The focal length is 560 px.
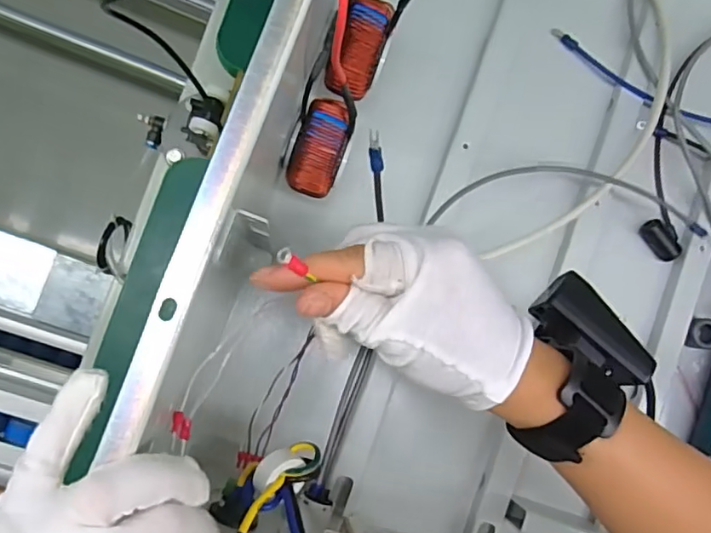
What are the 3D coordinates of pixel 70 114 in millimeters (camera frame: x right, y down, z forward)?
(-730, -386, 1483)

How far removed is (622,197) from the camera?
1.645ft

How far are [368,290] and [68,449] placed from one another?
142 mm

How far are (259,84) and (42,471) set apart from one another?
184 millimetres

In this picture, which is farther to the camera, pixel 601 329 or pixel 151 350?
pixel 601 329

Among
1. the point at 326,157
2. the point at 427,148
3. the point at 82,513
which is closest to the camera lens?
the point at 82,513

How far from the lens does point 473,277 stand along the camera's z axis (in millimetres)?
254

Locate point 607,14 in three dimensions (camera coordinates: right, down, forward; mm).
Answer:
(234, -233, 531)

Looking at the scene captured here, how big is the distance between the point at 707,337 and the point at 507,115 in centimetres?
27.8

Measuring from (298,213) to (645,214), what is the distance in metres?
0.32

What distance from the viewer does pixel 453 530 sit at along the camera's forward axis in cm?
47.1

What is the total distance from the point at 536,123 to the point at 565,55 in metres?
0.07

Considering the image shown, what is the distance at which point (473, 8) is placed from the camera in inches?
20.28

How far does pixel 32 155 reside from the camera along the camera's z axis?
1532 millimetres

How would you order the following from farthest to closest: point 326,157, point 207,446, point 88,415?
1. point 207,446
2. point 326,157
3. point 88,415

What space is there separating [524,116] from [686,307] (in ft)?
0.76

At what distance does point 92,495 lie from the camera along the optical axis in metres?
0.21

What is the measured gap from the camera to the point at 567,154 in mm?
512

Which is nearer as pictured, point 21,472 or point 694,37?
point 21,472

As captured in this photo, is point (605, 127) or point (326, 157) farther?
point (605, 127)

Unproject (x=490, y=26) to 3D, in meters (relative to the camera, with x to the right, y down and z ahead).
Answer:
(0.119, -0.209, 0.503)

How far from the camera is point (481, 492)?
0.47m

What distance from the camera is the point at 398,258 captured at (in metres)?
0.25
